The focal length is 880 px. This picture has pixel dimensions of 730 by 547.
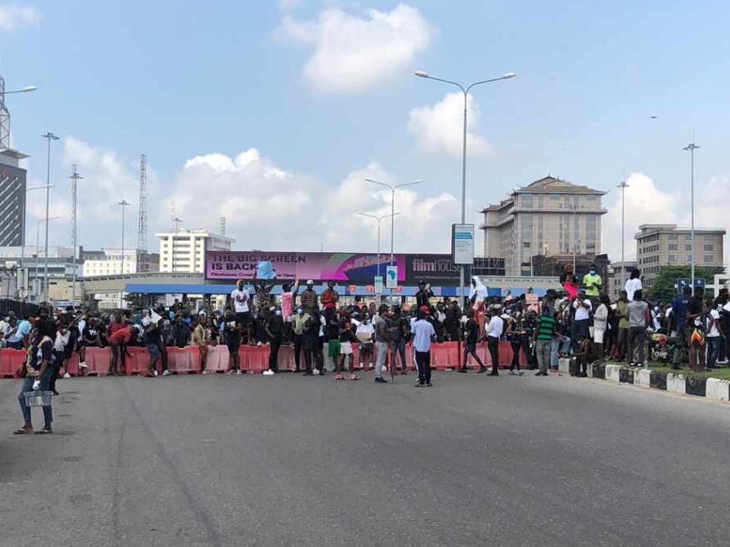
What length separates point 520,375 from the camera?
69.7 ft

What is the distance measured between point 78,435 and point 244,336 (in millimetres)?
12872

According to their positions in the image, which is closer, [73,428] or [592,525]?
[592,525]

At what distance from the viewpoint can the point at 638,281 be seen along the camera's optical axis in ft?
66.3

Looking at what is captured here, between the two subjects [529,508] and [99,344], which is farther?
[99,344]

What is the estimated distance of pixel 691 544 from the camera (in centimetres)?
592

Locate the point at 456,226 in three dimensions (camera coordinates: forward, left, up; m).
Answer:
(32.29, -3.37, 1.71)

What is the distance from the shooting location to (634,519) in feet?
21.8

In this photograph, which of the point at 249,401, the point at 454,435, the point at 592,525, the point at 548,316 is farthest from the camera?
the point at 548,316

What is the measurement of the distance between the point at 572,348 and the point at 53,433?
13.6 metres

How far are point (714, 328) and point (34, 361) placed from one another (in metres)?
13.9

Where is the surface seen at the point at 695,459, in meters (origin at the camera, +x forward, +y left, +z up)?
(9.29, -3.51, -1.97)

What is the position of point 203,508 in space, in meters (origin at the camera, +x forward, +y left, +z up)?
(7.18, 1.30, -1.90)

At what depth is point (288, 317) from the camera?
24087mm

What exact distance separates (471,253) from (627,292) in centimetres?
1168

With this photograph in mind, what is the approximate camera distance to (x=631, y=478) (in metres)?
8.24

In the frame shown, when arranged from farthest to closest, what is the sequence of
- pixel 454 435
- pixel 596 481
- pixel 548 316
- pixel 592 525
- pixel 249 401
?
pixel 548 316, pixel 249 401, pixel 454 435, pixel 596 481, pixel 592 525

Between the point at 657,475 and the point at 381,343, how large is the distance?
1195 cm

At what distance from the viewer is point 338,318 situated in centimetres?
2319

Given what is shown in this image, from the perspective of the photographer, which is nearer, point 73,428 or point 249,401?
point 73,428

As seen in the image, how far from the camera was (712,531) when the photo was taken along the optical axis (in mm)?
6265

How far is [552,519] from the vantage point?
6630 millimetres

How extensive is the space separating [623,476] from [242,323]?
16894 millimetres
